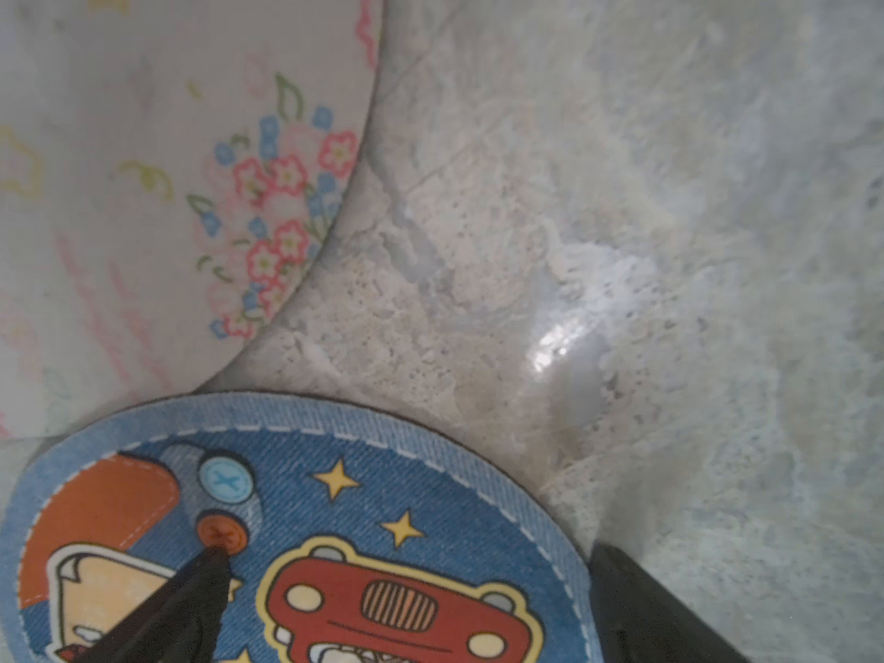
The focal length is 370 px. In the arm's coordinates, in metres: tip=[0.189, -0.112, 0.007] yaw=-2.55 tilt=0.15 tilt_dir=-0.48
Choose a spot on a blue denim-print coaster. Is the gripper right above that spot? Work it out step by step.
Blue denim-print coaster: at (352, 517)
Going straight down, the gripper lands at: (413, 555)
Offset right in the image ≈ -0.012 m
Offset up in the image ≈ 0.018 m
Image right, in the arm's axes = (cos(yaw), sin(yaw)) = (cos(-2.55), sin(-2.55)) = (-0.830, -0.558)
Image up, in the arm's axes = (-sin(yaw), cos(yaw)) = (0.558, -0.830)
Move = offset right * image right + offset up * image up = -0.012 * (-0.830, -0.558) + 0.018 * (0.558, -0.830) = (0.020, -0.008) m
Goal = tip + move = (0.189, -0.112) + (0.020, -0.008) = (0.209, -0.120) m
Length of the move = sqrt(0.020^2 + (-0.008)^2) = 0.022 m
Lined up (within 0.02 m)? 0.022 >= 0.02, so no
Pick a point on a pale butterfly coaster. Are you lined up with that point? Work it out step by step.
Pale butterfly coaster: at (93, 201)
Going straight down, the gripper lands at: (413, 555)
Offset right in the image ≈ -0.059 m
Offset up in the image ≈ 0.079 m
Image right, in the arm's axes = (cos(yaw), sin(yaw)) = (cos(-2.55), sin(-2.55)) = (-0.830, -0.558)
Image up, in the arm's axes = (-sin(yaw), cos(yaw)) = (0.558, -0.830)
Move = offset right * image right + offset up * image up = -0.059 * (-0.830, -0.558) + 0.079 * (0.558, -0.830) = (0.093, -0.033) m
Goal = tip + move = (0.189, -0.112) + (0.093, -0.033) = (0.282, -0.145) m
Length of the move = sqrt(0.093^2 + (-0.033)^2) = 0.099 m
Lined up (within 0.02 m)? 0.099 >= 0.02, so no
